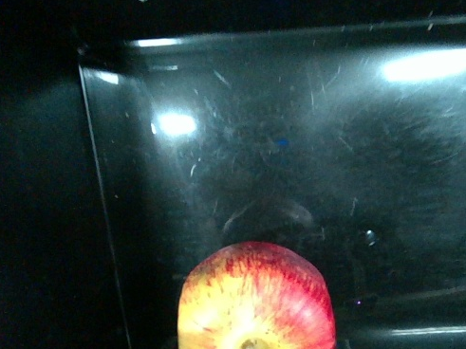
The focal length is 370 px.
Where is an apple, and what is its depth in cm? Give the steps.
Location: (256, 331)
Endpoints: (177, 332), (335, 332)
Apparent size = 335 - 177 = 158 px
Real size ≈ 6.0 cm
Distance = focal length · real size / apparent size = 370 · 6.0 / 158 = 14.1 cm
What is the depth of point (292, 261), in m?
0.149
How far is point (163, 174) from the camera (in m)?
0.202
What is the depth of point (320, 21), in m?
0.172
